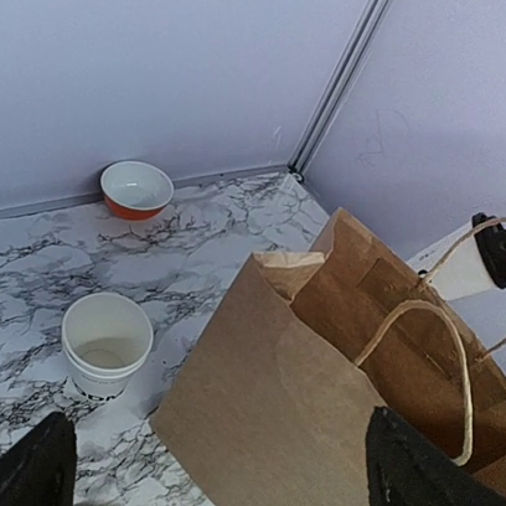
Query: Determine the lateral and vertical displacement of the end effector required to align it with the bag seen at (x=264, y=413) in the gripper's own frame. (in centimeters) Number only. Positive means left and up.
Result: (-3.3, -15.4)
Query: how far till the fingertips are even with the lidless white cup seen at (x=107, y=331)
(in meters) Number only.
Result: 0.274
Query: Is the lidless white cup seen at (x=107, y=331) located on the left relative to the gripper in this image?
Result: yes
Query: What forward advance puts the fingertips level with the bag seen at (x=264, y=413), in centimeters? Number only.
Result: 12.8
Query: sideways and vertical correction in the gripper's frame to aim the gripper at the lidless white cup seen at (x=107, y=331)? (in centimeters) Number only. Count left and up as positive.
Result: (11.8, -20.2)
